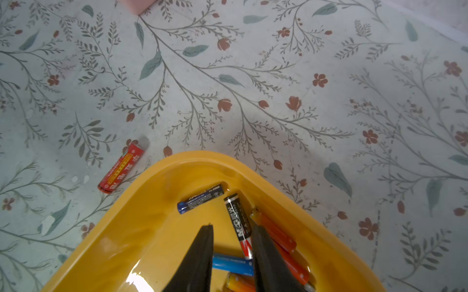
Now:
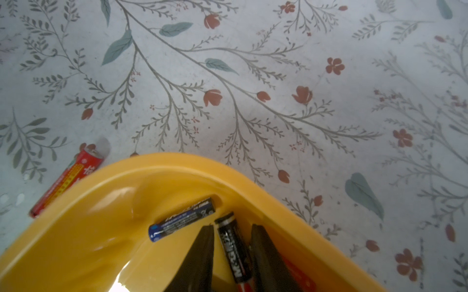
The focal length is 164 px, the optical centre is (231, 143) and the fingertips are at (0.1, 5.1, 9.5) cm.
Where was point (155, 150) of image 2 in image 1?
[182, 145]
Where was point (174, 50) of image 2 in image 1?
[194, 67]
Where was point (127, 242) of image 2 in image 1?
[162, 214]
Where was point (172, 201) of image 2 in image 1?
[194, 185]
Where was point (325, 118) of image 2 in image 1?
[310, 121]
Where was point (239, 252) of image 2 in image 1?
[241, 220]
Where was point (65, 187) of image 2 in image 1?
[121, 169]
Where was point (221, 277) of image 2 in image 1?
[227, 243]
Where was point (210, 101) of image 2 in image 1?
[223, 108]
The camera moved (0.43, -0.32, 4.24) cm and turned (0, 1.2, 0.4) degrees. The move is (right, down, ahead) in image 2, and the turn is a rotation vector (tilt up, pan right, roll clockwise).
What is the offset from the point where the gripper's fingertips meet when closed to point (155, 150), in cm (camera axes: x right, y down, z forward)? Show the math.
Match in image 1: (182, 145)
Lens distortion: small
Corrected for the turn = (182, 145) rotated by (0, -1.2, -0.4) degrees = (178, 145)
Parallax in x = 178 − 155 = 23 px
Pixels from centre = 178 − 231 = -53 px
Depth = (focal length × move right − pixels from centre × move ahead) ÷ parallax = (164 × 0.43 − (-53) × 4.24) ÷ 23 = (70.52 − (-224.72)) ÷ 23 = 295.24 ÷ 23 = 12.8 cm
Right of the camera = (x − centre x) × depth ÷ focal length = (155 − 231) × 12.8 ÷ 164 = -5.9 cm
Down from the camera = (y − centre y) × depth ÷ focal length = (150 − 143) × 12.8 ÷ 164 = 0.5 cm
Offset = (right, down, depth) − fingertips = (-5.9, 0.5, 12.8) − (0.1, 5.1, 9.5) = (-6.0, -4.6, 3.3) cm
Between the fingers? no
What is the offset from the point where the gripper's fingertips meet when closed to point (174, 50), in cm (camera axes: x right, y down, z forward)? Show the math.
Match in image 1: (194, 67)
Lens distortion: small
Corrected for the turn = (194, 67) rotated by (0, -1.2, -0.4) degrees = (190, 67)
Parallax in y = 67 − 50 = 17 px
Pixels from centre = 67 − 143 = -76 px
Depth = (focal length × move down − pixels from centre × move ahead) ÷ parallax = (164 × (-0.32) − (-76) × 4.24) ÷ 17 = (-52.48 − (-322.24)) ÷ 17 = 269.76 ÷ 17 = 15.9 cm
Right of the camera ≈ -5.6 cm
Down from the camera ≈ -8.4 cm
Offset = (right, down, depth) − fingertips = (-5.6, -8.4, 15.9) − (0.1, 5.1, 9.5) = (-5.7, -13.5, 6.4) cm
Between the fingers? no
